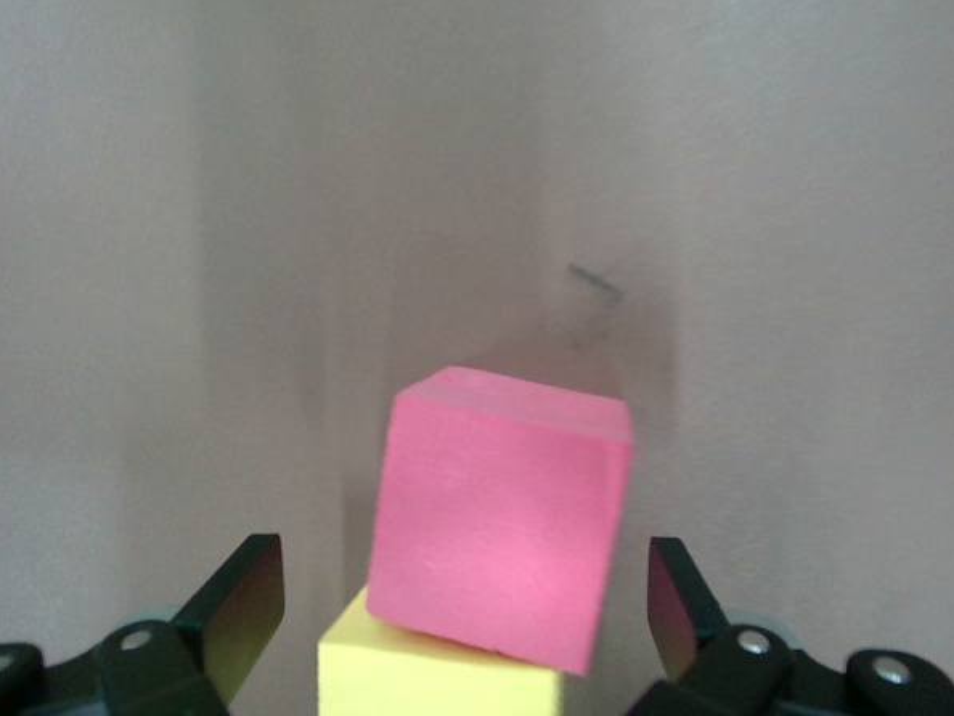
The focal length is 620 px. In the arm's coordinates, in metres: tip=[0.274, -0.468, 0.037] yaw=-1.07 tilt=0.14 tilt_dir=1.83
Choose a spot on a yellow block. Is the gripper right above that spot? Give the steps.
Yellow block: pixel (383, 668)
Spot straight below the gripper: (465, 572)
Gap right in the picture ≈ -0.019 m
Gap up in the picture ≈ -0.019 m
Picture right, in the arm's axes = (cos(yaw), sin(yaw)) = (cos(-1.07), sin(-1.07)) = (0.480, -0.877)
Picture up, in the arm's axes = (-sin(yaw), cos(yaw)) = (0.877, 0.480)
Move = gap right * picture right + gap up * picture up = -0.019 * (0.480, -0.877) + (-0.019) * (0.877, 0.480) = (-0.026, 0.008) m
New position = tip + move = (0.274, -0.468) + (-0.026, 0.008) = (0.248, -0.460) m
Distance to move = sqrt((-0.026)^2 + 0.008^2) = 0.027 m
Lined up (within 0.02 m)? 0.027 >= 0.02, so no
